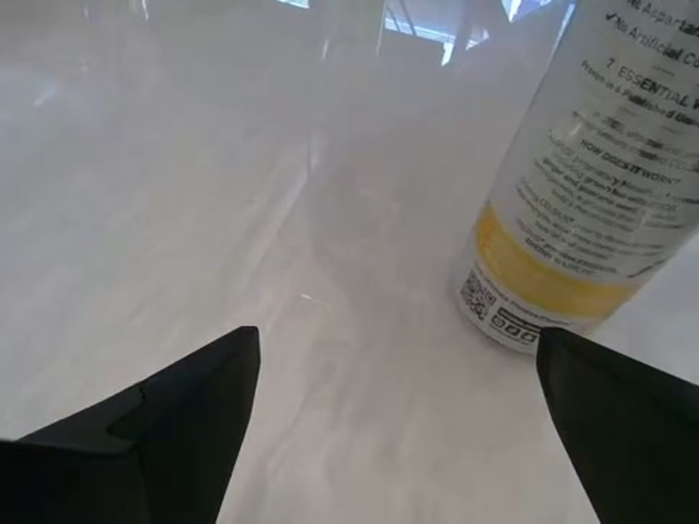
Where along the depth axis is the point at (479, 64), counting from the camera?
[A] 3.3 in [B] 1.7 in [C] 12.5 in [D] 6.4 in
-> [C]
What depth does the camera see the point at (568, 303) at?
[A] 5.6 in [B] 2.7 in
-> [A]
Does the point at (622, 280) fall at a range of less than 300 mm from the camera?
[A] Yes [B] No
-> [A]
